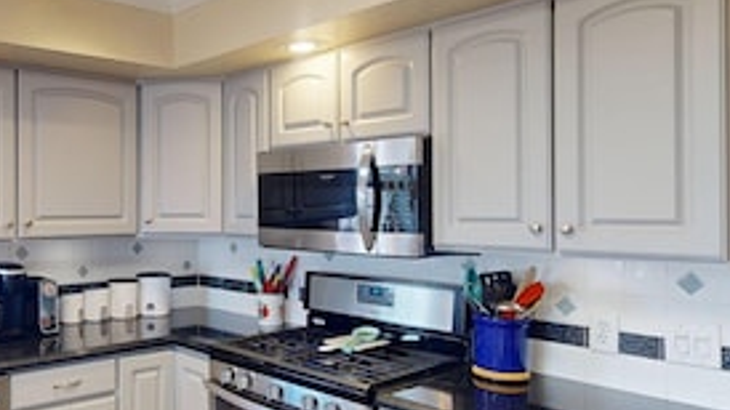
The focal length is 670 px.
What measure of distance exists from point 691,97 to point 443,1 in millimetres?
704

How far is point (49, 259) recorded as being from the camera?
2993 millimetres

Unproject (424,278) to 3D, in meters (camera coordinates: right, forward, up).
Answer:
(0.20, 2.81, -0.29)

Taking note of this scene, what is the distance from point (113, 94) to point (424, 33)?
1.45 metres

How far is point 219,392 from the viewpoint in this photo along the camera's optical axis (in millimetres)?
2577

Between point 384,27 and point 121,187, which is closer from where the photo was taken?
point 384,27

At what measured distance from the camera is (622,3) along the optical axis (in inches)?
81.0

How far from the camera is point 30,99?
2.64 metres

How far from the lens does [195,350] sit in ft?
8.94

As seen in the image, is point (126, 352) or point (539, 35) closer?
point (539, 35)

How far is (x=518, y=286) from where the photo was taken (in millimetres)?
2567

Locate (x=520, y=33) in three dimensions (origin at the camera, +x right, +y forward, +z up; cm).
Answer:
(43, 222, 51)

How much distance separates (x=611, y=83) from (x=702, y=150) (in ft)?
0.91

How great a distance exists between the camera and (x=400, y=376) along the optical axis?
229 cm

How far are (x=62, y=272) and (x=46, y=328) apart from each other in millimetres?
366

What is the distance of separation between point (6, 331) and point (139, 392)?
639 mm

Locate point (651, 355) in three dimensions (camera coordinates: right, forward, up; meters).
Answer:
(0.81, 2.36, -0.46)

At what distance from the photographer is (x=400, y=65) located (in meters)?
2.49

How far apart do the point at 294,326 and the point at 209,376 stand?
0.60 meters

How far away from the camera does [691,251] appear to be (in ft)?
6.43

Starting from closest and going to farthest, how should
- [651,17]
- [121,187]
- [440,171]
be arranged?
[651,17], [440,171], [121,187]

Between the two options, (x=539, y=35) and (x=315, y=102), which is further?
(x=315, y=102)

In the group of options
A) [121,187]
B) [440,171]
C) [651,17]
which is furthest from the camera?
[121,187]
